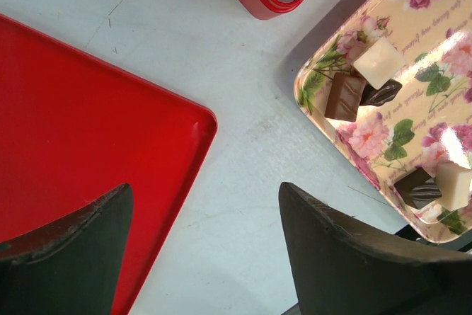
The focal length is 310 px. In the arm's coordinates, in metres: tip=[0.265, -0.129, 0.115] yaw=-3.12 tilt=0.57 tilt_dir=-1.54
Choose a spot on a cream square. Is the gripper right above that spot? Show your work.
Cream square: at (378, 64)
Going straight down, the gripper lands at: (206, 133)
Gap right in the picture ~ 0.123 m
Gap up in the picture ~ 0.055 m
Picture right, in the arm's axes = (cos(yaw), sin(yaw)) = (cos(-3.12), sin(-3.12)) = (-1.000, -0.022)
Picture up, in the arm's axes = (-sin(yaw), cos(yaw)) = (0.022, -1.000)
Move = gap right * picture right + gap up * picture up = 0.123 * (-1.000, -0.022) + 0.055 * (0.022, -1.000) = (-0.122, -0.058) m
New position = tip + move = (0.265, -0.129) + (-0.122, -0.058) = (0.143, -0.187) m
Distance to move = sqrt((-0.122)**2 + (-0.058)**2) = 0.135 m
Lined up (within 0.02 m)? 0.135 >= 0.02, so no
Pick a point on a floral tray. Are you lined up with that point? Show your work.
Floral tray: at (441, 124)
Going straight down, the gripper lands at: (206, 133)
Gap right in the picture ~ 0.192 m
Gap up in the picture ~ 0.008 m
Picture right, in the arm's axes = (cos(yaw), sin(yaw)) = (cos(-3.12), sin(-3.12)) = (-1.000, -0.022)
Picture up, in the arm's axes = (-sin(yaw), cos(yaw)) = (0.022, -1.000)
Move = gap right * picture right + gap up * picture up = 0.192 * (-1.000, -0.022) + 0.008 * (0.022, -1.000) = (-0.192, -0.012) m
New position = tip + move = (0.265, -0.129) + (-0.192, -0.012) = (0.073, -0.141) m
Distance to move = sqrt((-0.192)**2 + (-0.012)**2) = 0.192 m
Lined up (within 0.02 m)? 0.192 >= 0.02, so no
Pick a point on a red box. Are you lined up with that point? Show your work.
Red box: at (265, 7)
Going straight down, the gripper lands at: (206, 133)
Gap right in the picture ~ 0.035 m
Gap up in the picture ~ 0.087 m
Picture right, in the arm's axes = (cos(yaw), sin(yaw)) = (cos(-3.12), sin(-3.12)) = (-1.000, -0.022)
Picture up, in the arm's axes = (-sin(yaw), cos(yaw)) = (0.022, -1.000)
Move = gap right * picture right + gap up * picture up = 0.035 * (-1.000, -0.022) + 0.087 * (0.022, -1.000) = (-0.033, -0.088) m
New position = tip + move = (0.265, -0.129) + (-0.033, -0.088) = (0.232, -0.217) m
Distance to move = sqrt((-0.033)**2 + (-0.088)**2) = 0.094 m
Lined up (within 0.02 m)? 0.094 >= 0.02, so no
